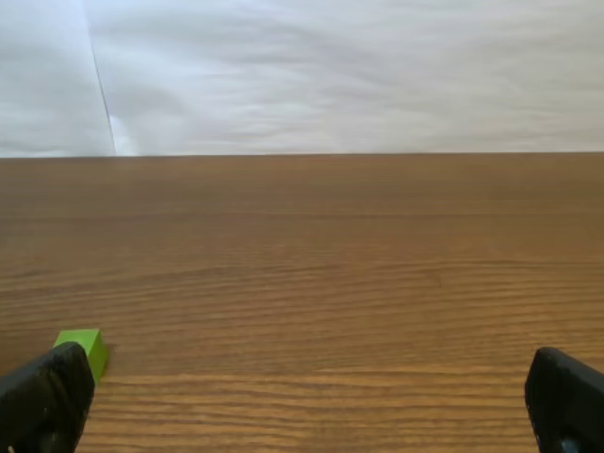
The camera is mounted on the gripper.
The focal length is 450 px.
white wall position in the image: (419, 65)
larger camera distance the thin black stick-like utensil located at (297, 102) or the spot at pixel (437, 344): not found
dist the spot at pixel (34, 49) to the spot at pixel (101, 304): 37.1 cm
